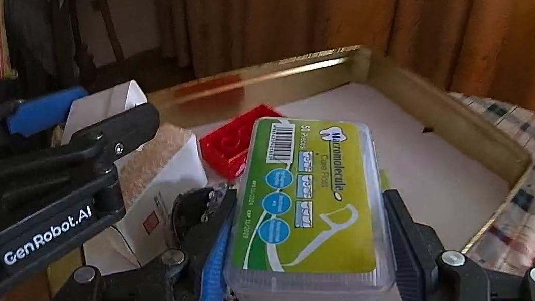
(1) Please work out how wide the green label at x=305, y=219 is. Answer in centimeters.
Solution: Probably around 4.2 cm.
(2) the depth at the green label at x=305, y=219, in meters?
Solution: Roughly 0.095 m.
